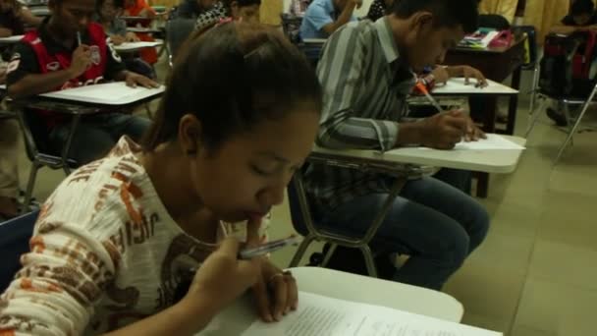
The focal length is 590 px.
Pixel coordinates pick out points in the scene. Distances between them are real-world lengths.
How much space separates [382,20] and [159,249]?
110cm

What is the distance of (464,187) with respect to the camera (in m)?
2.36

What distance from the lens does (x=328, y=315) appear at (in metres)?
0.82

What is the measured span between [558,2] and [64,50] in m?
5.02

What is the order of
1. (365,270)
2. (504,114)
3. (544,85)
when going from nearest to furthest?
(365,270) → (544,85) → (504,114)

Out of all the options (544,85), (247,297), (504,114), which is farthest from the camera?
(504,114)

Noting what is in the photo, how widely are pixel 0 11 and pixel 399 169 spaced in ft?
12.1

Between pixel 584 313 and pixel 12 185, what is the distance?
2338 millimetres

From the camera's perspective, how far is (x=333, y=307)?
840 mm

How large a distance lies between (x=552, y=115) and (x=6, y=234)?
14.8 ft

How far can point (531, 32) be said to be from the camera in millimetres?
4355

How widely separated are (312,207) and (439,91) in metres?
1.04

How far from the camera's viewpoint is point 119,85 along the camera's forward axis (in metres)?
2.33

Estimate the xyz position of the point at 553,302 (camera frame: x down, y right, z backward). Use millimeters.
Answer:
(484, 919, -2119)

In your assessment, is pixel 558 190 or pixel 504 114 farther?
pixel 504 114

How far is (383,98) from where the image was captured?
5.46ft

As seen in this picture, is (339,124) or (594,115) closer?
(339,124)

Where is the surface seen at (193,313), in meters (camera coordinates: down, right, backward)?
(0.17, -0.12, -0.68)

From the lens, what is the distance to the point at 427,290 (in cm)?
91

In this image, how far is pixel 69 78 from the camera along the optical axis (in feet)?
7.21

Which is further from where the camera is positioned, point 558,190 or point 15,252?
point 558,190

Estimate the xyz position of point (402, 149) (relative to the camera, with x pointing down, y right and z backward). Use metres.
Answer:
(-0.05, 0.26, -1.47)

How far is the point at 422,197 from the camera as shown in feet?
5.72
